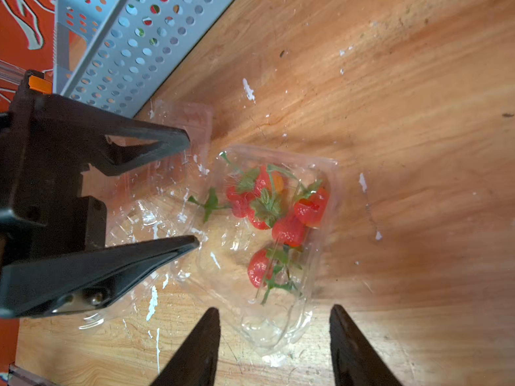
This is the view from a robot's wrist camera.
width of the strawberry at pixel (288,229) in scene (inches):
0.9
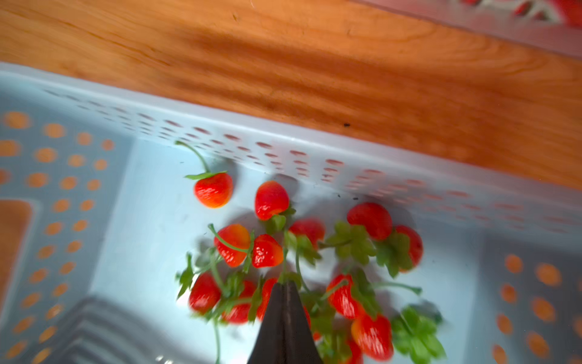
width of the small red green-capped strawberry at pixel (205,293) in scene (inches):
0.8
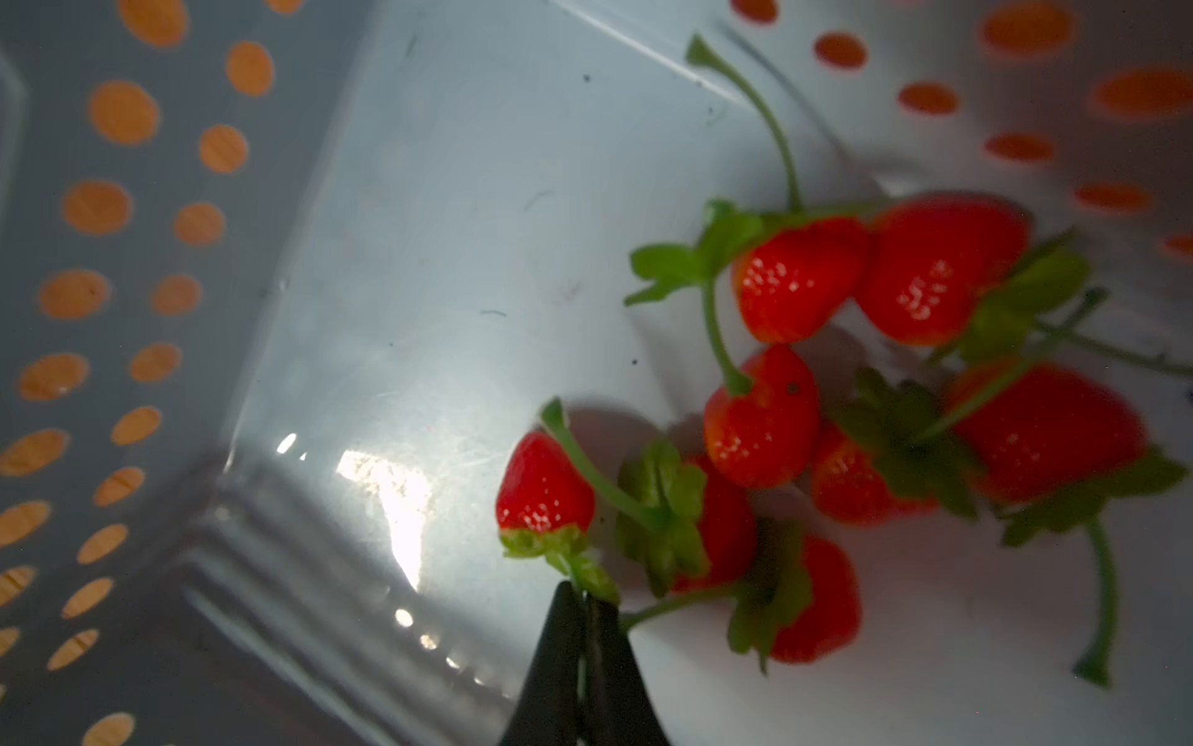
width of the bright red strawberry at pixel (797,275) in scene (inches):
0.7
